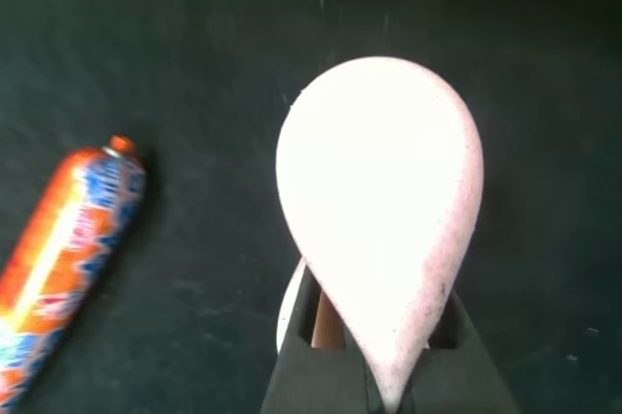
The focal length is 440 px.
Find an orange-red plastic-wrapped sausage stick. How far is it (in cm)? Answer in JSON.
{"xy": [87, 207], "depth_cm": 15.9}
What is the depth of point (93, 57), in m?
0.17
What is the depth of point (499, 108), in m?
0.15
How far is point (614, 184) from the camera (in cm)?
15.8
